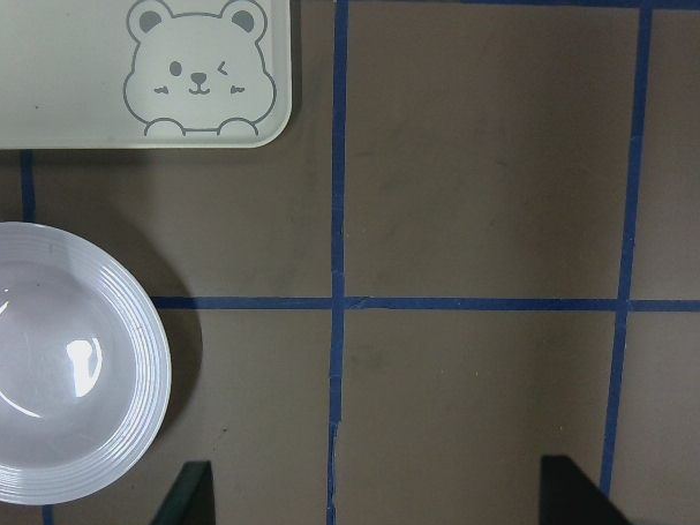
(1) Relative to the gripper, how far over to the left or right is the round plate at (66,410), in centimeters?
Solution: It comes to 23.3 centimeters left.
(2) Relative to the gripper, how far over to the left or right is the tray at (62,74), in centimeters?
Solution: It comes to 21.8 centimeters left.
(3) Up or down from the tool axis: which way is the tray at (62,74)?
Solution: Shift up.
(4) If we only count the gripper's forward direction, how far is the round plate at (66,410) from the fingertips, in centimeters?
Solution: Looks like 27.3 centimeters.
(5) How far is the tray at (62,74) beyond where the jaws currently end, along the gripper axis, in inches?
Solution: 10.5 inches ahead.
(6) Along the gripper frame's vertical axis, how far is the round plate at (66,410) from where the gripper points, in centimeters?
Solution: Shift 8.3 centimeters down.
